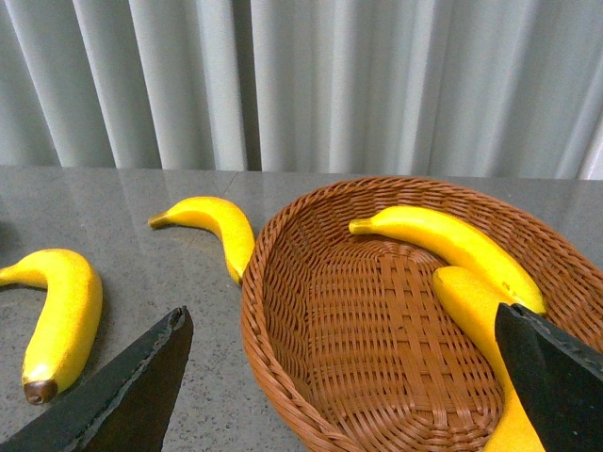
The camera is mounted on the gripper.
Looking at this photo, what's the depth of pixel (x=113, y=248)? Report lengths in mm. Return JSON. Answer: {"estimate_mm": 422}
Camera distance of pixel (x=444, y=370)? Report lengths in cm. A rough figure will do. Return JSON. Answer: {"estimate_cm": 27}
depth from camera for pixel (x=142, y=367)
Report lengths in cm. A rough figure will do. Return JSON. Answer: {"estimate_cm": 7}
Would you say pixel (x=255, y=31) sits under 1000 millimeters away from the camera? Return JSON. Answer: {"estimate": true}
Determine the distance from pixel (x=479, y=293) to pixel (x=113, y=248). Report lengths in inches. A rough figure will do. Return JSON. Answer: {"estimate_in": 15}
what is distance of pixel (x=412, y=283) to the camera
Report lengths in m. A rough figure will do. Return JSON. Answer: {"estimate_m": 0.35}
